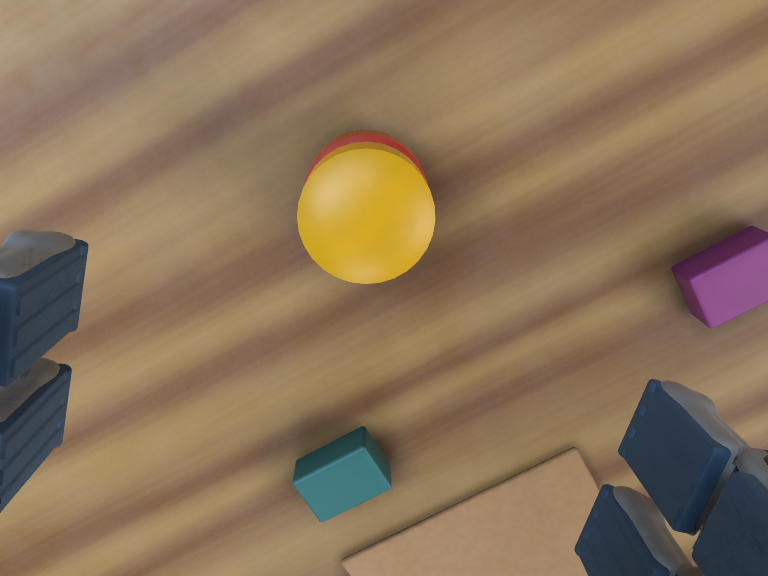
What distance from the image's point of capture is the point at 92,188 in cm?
31.2

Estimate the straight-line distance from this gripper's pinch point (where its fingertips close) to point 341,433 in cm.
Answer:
21.9

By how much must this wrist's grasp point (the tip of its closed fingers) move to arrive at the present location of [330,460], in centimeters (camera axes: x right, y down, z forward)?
(-2.1, 6.2, 19.5)

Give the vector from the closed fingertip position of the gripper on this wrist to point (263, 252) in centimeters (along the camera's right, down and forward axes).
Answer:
(-5.2, -4.4, 17.8)

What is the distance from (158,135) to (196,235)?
4.9 cm

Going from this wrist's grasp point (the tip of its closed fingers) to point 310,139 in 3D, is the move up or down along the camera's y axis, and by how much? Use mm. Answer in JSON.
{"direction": "up", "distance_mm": 95}

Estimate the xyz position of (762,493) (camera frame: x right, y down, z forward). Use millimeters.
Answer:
(61, 33, 108)

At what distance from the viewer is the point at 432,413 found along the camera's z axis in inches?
14.03

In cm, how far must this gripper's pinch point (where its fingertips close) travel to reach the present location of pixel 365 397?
20.8

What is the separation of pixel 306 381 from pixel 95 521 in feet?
0.487

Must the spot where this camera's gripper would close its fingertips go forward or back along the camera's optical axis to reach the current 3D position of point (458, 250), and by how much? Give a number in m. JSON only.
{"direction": "forward", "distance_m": 0.181}

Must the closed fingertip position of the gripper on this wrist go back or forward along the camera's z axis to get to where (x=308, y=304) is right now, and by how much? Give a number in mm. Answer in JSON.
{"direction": "forward", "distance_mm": 188}

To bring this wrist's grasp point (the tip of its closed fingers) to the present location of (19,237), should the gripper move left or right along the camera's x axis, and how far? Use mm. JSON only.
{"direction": "left", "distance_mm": 61}

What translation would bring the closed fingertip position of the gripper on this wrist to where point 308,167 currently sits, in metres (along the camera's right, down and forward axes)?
(-0.029, -0.083, 0.165)

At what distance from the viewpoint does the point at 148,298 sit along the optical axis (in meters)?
0.330

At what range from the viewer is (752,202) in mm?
323

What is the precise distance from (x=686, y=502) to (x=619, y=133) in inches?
8.82

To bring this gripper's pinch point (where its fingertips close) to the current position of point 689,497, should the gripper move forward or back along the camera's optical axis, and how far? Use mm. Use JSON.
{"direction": "back", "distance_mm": 23}

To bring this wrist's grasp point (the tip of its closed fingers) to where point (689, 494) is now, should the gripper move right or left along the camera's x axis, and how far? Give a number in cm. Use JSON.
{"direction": "right", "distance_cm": 6.3}

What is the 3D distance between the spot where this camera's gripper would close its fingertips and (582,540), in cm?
6.3
